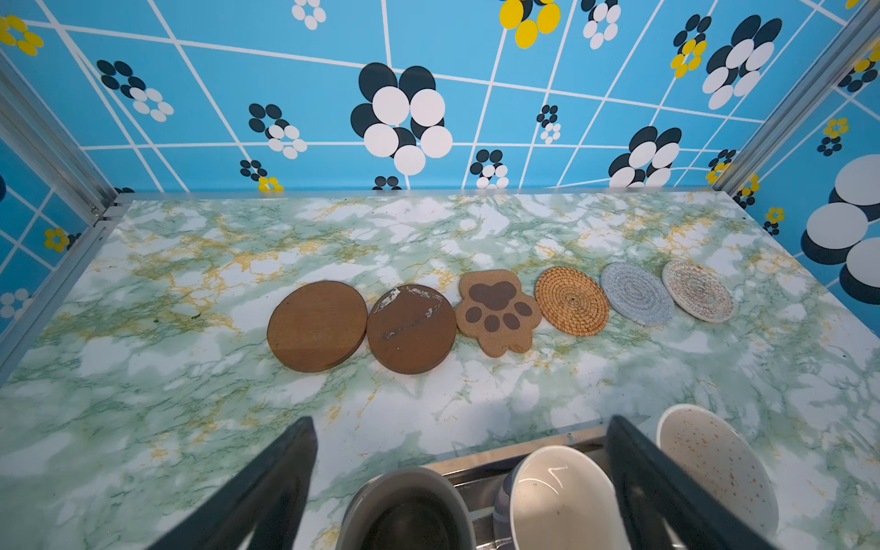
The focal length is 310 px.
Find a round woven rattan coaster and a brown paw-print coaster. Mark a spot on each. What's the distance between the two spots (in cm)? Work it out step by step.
Round woven rattan coaster: pixel (569, 296), depth ≈ 44.3 cm
Brown paw-print coaster: pixel (496, 314), depth ≈ 40.8 cm
Difference across the image ≈ 11.0 cm
Depth difference = 44.3 − 40.8 = 3.5 cm
Distance = √(difference across the image² + depth difference²) = √(11.0² + 3.5²) = 11.5 cm
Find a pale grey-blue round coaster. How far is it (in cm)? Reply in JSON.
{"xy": [640, 299], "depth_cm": 45.4}
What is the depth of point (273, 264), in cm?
42.1
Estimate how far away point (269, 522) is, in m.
0.08
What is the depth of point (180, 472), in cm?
27.4
